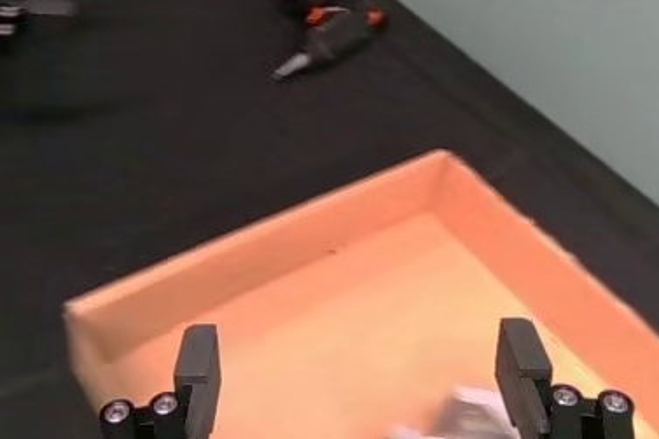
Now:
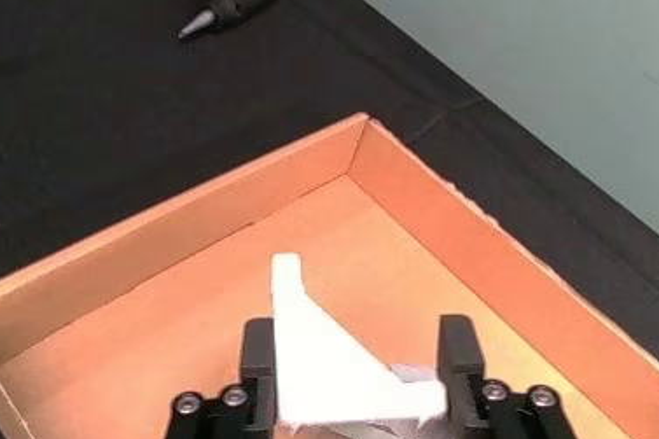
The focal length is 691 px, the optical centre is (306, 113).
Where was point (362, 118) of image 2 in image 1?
[440, 154]
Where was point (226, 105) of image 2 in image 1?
[316, 142]
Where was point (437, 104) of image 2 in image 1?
[522, 144]
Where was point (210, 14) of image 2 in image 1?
[305, 57]
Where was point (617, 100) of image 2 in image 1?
out of view
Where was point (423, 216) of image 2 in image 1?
[500, 250]
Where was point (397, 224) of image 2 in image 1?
[475, 258]
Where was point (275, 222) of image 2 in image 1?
[356, 251]
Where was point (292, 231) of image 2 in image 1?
[373, 260]
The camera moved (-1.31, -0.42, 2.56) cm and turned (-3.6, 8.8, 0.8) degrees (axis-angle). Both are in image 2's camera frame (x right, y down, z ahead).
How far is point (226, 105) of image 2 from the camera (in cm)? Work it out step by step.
Match in image 1: (316, 142)
Lens distortion: small
Corrected for the turn = (316, 142) rotated by (3.6, -8.8, -0.8) degrees = (209, 99)
Shift in x = 209 - 226 = -17 px
Pixels from centre = 209 - 306 = -97 px
Depth = (focal length · move right - pixels from centre · move ahead) / shift = (691 · (-1.31) - (-97) · 2.56) / (-17) = (-905.21 - (-248.32)) / (-17) = -656.89 / (-17) = 38.6 cm
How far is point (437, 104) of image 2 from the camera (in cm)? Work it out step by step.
Match in image 1: (522, 144)
Lens distortion: small
Corrected for the turn = (522, 144) rotated by (3.6, -8.8, -0.8) degrees = (410, 98)
Shift in x = 410 - 437 = -27 px
Pixels from centre = 410 - 306 = 104 px
Depth = (focal length · move right - pixels from centre · move ahead) / shift = (691 · (-1.31) - 104 · 2.56) / (-27) = (-905.21 - 266.24) / (-27) = -1171.45 / (-27) = 43.4 cm
